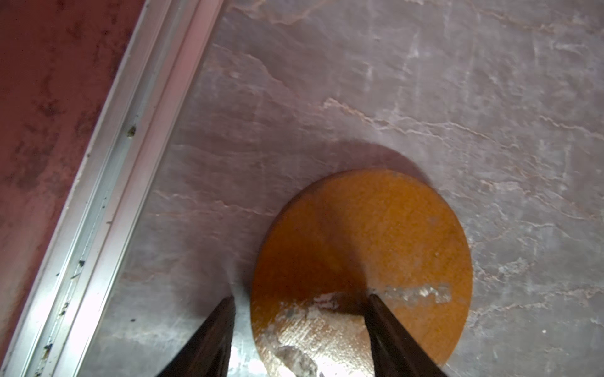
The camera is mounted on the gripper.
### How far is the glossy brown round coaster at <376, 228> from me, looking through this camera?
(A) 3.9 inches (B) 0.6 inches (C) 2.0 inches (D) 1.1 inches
A

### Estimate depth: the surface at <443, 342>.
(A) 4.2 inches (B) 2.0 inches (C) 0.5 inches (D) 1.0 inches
A

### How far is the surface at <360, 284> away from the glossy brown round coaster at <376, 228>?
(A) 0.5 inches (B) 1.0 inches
B

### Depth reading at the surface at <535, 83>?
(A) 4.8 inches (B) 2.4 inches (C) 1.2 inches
A

